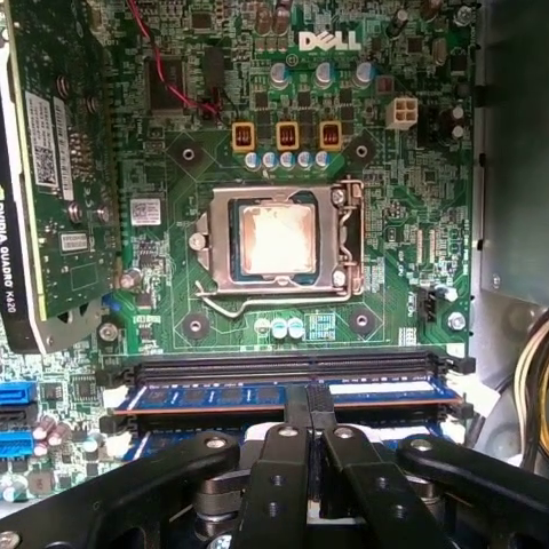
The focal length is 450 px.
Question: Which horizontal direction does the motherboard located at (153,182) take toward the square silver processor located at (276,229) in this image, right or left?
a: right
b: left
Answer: a

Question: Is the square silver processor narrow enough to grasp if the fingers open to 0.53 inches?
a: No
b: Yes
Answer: a

